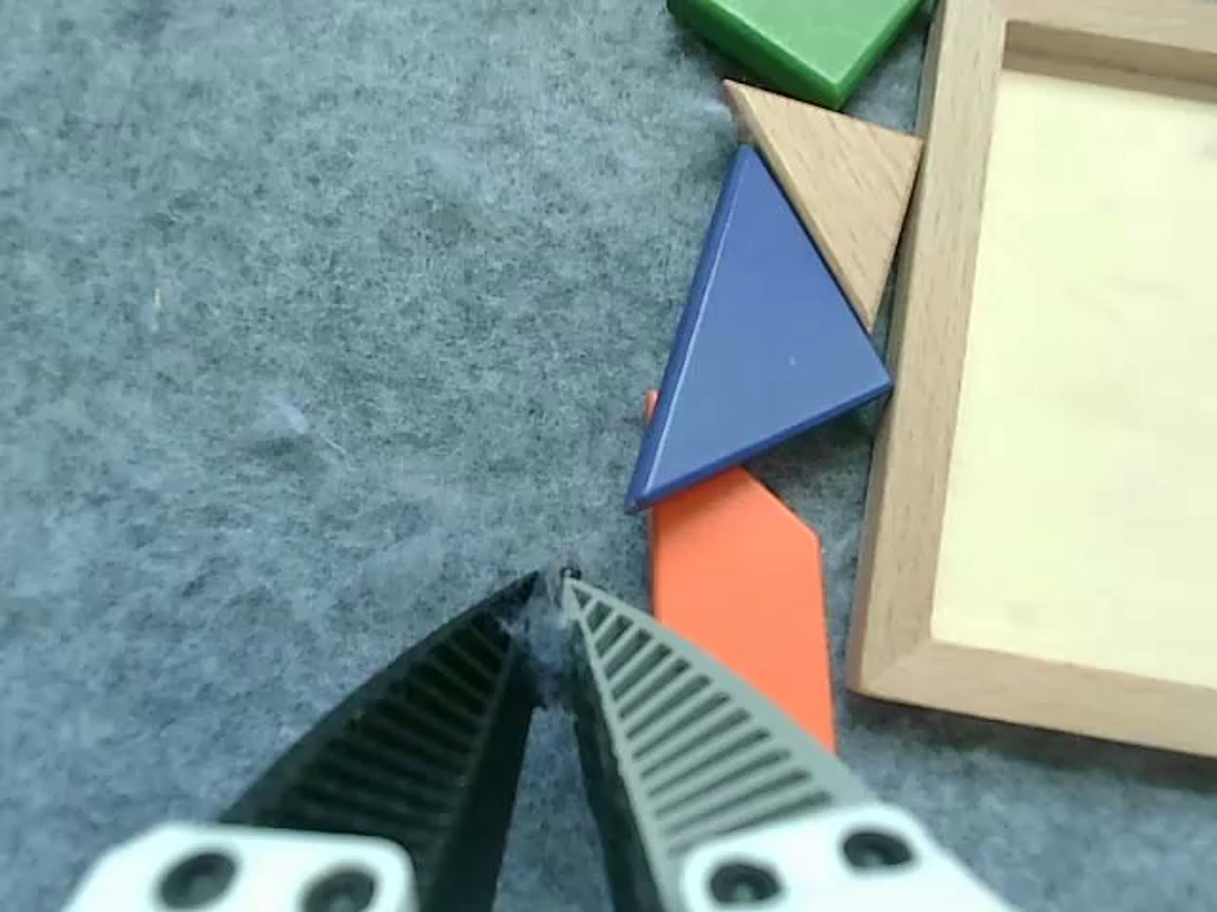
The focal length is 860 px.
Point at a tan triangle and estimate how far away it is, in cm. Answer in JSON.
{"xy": [847, 170], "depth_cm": 13.6}
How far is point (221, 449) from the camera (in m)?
0.138
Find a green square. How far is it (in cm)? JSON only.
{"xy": [812, 48], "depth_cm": 13.9}
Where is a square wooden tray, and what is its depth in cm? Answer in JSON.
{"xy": [1037, 574], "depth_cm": 13.4}
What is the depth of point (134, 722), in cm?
13.3
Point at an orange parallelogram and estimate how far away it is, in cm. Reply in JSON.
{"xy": [736, 569], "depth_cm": 12.6}
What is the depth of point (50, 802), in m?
0.131
